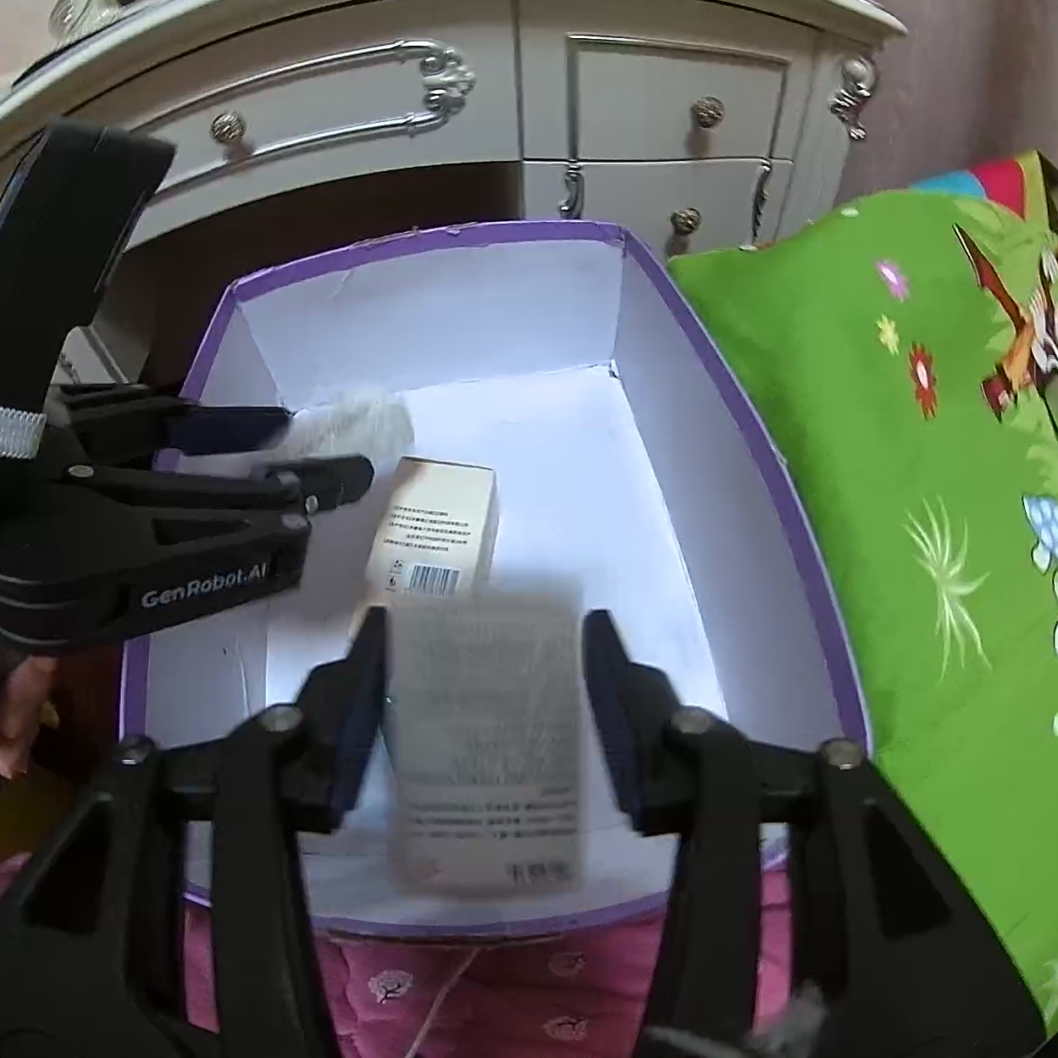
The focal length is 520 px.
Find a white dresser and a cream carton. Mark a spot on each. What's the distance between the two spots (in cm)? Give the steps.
White dresser: pixel (567, 110), depth ≈ 31.6 cm
Cream carton: pixel (440, 525), depth ≈ 23.8 cm
Gap in the image plane ≈ 31.2 cm
Depth gap = 31.6 - 23.8 = 7.8 cm
Distance = √(gap in the image plane² + depth gap²) = √(31.2² + 7.8²) = 32.2 cm
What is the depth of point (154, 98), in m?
0.255
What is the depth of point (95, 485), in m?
0.098
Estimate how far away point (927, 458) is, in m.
0.164
